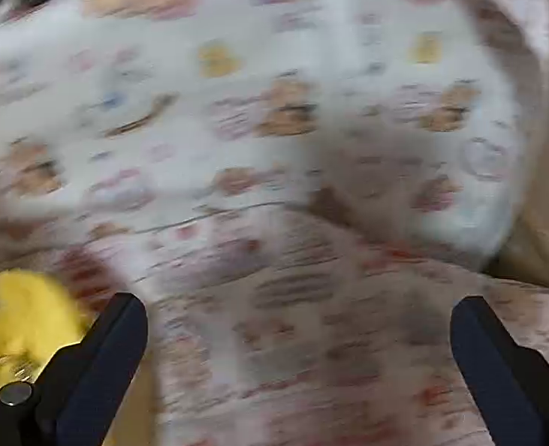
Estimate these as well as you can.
Q1. Under 8 inches from the camera, point (424,237)?
A1. No

Q2. How much deeper does point (466,139) sit in the image than point (47,313)?
A2. Roughly 2.5 inches.

Q3. Calculate the distance from point (466,139) to point (424,237).
A3. My estimate is 2.8 inches.

Q4. What's the depth of point (234,19) in this frame?
A4. Roughly 6.7 inches.

Q5. Can you tell how far point (212,174) is from the camera?
A5. Depth: 9.3 inches.

Q6. Is point (417,37) at less than 16 inches from the camera?
A6. Yes

